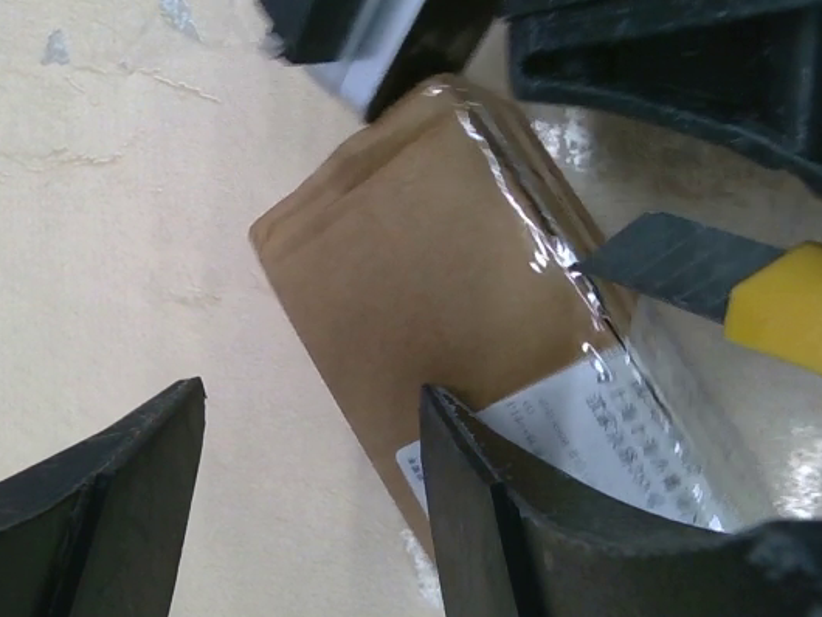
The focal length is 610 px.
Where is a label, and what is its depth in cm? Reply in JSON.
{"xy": [590, 419], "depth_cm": 13.3}
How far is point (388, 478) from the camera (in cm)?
15.7
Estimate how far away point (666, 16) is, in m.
0.08
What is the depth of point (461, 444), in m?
0.10
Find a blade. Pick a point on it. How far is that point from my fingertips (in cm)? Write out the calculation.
Where the fingertips would meet: pixel (310, 396), depth ≈ 14.8 cm
Blade: pixel (672, 259), depth ≈ 12.3 cm
Ahead = object depth − fingertip depth = 12.3 − 14.8 = -2.5 cm
Right of the fingertips ≈ 7.5 cm
Down from the fingertips ≈ -3.2 cm
Total distance = √(ahead² + right² + down²) = √((-2.5)² + 7.5² + (-3.2)²) = 8.5 cm
